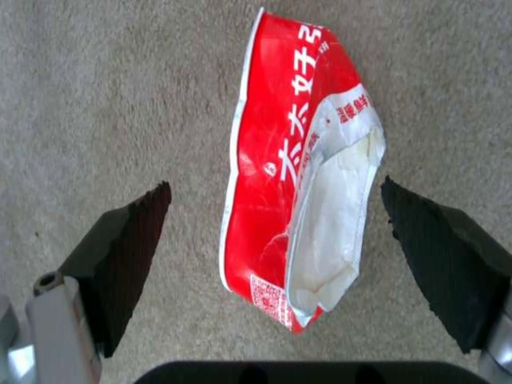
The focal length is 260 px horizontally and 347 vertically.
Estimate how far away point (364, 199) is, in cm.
17.8
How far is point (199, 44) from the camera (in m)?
0.22
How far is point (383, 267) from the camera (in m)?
0.18
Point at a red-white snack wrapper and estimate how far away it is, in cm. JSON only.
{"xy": [308, 145], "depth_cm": 13.3}
